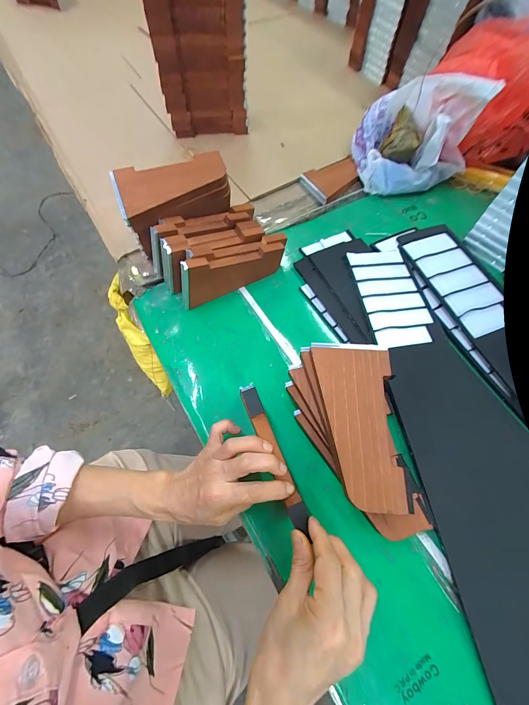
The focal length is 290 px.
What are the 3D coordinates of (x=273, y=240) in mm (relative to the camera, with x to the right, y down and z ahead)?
(13, -169, 429)

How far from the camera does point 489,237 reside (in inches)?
18.04

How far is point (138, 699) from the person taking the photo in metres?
0.28

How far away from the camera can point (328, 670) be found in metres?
0.18

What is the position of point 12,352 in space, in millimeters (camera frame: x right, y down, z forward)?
(-1032, -1, 1169)

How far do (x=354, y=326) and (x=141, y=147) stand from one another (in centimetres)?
73.4

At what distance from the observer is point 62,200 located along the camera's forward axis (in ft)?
4.89

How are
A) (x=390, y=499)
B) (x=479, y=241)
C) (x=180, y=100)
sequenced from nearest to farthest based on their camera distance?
(x=390, y=499) < (x=479, y=241) < (x=180, y=100)

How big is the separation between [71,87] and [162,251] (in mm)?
820

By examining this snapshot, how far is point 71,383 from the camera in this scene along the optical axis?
1.10 meters

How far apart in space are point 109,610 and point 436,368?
44.6 centimetres

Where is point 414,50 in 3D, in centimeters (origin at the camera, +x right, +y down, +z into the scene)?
(32.7, -66.0, 62.5)

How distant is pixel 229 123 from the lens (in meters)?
0.59

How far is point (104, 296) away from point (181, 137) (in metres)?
0.90

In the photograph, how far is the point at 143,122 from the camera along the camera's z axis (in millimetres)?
687

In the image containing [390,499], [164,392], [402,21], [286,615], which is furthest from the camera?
[164,392]

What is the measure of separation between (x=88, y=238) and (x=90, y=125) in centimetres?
75.7

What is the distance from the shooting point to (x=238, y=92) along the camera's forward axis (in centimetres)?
54.5

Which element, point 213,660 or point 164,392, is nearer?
point 213,660

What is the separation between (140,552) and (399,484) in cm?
33.1

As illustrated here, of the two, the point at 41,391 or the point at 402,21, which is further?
the point at 41,391

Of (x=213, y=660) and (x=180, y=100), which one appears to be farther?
(x=180, y=100)

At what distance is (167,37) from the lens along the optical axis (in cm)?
43.5
